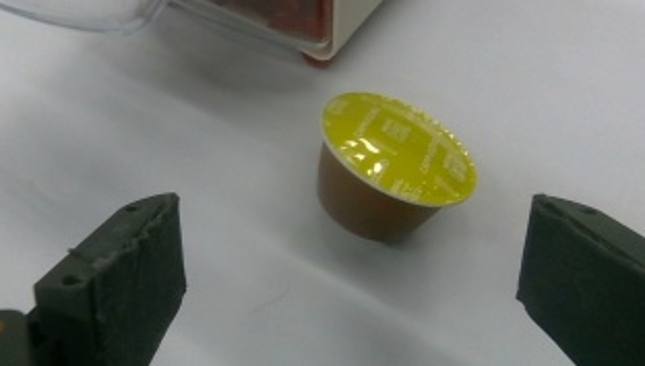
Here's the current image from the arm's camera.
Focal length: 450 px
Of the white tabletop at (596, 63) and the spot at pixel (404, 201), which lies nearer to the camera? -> The spot at pixel (404, 201).
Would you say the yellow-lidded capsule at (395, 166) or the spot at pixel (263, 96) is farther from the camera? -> The spot at pixel (263, 96).
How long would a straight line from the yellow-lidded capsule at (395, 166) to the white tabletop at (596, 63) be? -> ~5.7 inches.
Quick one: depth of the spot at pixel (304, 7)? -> ~6.9 inches.
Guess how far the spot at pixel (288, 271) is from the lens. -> ~6.2 inches.
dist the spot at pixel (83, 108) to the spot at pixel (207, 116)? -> ~2.3 inches.
